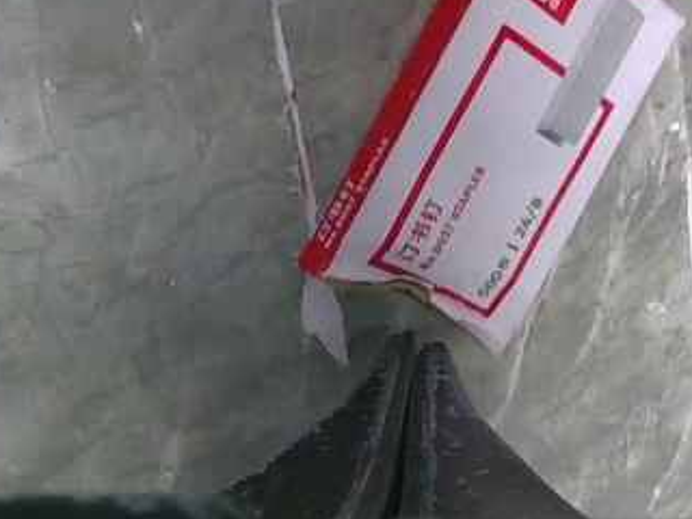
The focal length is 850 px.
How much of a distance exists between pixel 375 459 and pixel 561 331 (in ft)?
0.28

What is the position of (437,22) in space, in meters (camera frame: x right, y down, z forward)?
(0.014, -0.037, 0.131)

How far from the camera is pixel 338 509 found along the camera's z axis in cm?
7.8

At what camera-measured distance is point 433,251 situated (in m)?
0.14

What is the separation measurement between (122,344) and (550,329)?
0.264 feet

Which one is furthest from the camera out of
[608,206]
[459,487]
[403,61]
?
[608,206]

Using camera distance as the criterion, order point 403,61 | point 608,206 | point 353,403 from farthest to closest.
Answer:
point 608,206, point 403,61, point 353,403

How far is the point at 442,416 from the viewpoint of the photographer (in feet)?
0.34

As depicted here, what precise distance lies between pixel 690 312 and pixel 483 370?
0.174 ft

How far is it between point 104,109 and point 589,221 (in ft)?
0.29

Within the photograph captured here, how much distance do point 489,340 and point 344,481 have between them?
66 millimetres

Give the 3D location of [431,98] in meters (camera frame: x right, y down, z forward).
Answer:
(0.013, -0.025, 0.129)

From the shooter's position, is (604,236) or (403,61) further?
(604,236)

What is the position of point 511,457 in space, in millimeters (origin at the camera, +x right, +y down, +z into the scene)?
(18, 22, 91)

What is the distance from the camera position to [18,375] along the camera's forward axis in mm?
129

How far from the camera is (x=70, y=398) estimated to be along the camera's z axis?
133 millimetres

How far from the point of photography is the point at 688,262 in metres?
0.17

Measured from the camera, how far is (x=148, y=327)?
13.4cm

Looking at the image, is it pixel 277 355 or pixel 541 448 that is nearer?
pixel 277 355

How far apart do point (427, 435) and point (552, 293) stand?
0.07 metres

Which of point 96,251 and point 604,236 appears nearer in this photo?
point 96,251

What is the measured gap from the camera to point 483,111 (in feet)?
0.43

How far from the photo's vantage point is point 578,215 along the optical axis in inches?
5.67
